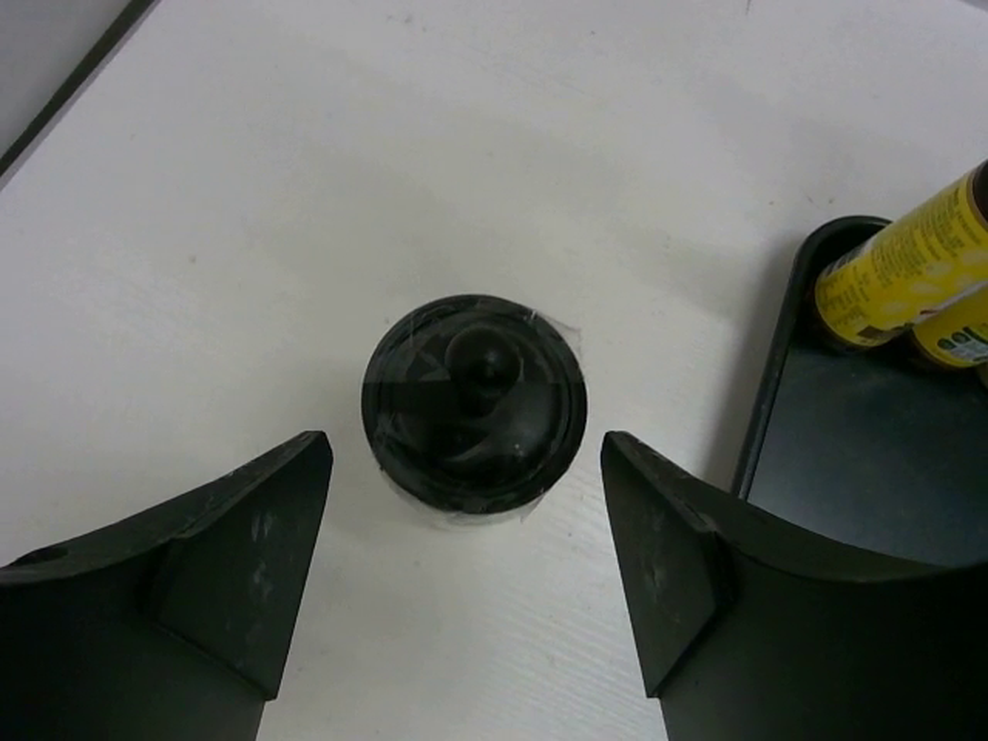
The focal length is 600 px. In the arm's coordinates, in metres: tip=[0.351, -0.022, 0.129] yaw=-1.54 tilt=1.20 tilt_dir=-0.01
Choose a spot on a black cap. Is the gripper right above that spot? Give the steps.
Black cap: at (474, 392)
Spot straight below the gripper: (461, 453)
Gap right in the image ≈ 0.001 m
Gap up in the image ≈ 0.009 m
Image right, in the arm's axes = (cos(yaw), sin(yaw)) = (cos(-1.54), sin(-1.54)) = (0.031, -1.000)
Image up, in the arm's axes = (-sin(yaw), cos(yaw)) = (1.000, 0.031)
Move = gap right * image right + gap up * image up = 0.001 * (0.031, -1.000) + 0.009 * (1.000, 0.031) = (0.009, -0.001) m
New position = tip + move = (0.351, -0.022) + (0.009, -0.001) = (0.360, -0.023) m
Length of the move = sqrt(0.009^2 + (-0.001)^2) = 0.009 m
Lined up (within 0.02 m)? 0.009 < 0.02, so yes
